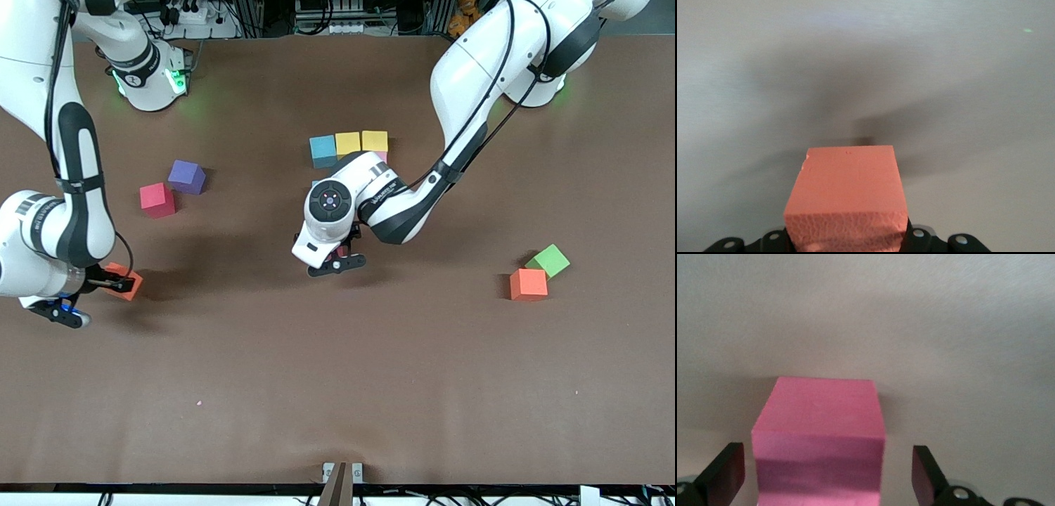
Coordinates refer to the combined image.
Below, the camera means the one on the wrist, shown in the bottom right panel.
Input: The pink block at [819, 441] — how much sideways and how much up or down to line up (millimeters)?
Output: 2 left, 27 up
